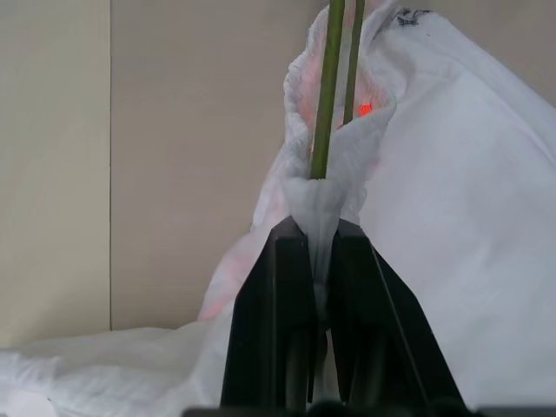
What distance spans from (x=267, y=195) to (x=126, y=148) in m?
0.14

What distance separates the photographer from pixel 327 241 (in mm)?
75

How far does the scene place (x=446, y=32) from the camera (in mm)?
223

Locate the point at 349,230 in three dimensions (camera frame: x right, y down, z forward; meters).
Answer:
(0.016, 0.005, 0.075)

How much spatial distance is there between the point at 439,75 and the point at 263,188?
132mm

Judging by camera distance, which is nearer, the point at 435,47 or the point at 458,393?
the point at 458,393

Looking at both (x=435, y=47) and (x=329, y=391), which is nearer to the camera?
(x=329, y=391)

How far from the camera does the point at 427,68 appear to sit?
213mm

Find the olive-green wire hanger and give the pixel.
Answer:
(326, 103)

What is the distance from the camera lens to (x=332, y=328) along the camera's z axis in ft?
0.24

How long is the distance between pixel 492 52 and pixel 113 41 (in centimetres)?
32.5

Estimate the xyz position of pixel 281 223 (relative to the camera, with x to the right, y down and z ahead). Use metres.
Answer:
(0.001, 0.003, 0.078)

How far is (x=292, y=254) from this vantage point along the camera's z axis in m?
0.07

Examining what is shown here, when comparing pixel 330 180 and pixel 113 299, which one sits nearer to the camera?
pixel 330 180

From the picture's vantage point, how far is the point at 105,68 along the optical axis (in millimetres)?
327

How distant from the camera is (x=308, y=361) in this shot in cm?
6.1

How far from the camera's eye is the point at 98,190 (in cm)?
28.6

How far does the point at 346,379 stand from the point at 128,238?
0.23m
